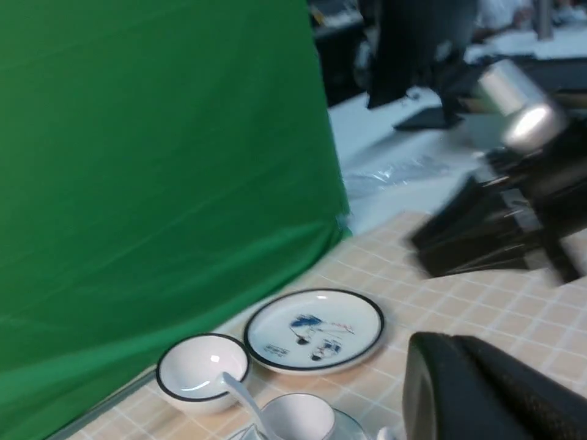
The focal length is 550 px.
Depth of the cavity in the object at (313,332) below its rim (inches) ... 0.6
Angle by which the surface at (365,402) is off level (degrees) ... 0
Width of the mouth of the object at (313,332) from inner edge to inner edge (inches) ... 6.7
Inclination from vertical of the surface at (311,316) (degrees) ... 88
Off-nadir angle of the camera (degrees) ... 67
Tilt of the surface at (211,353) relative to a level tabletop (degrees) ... 43
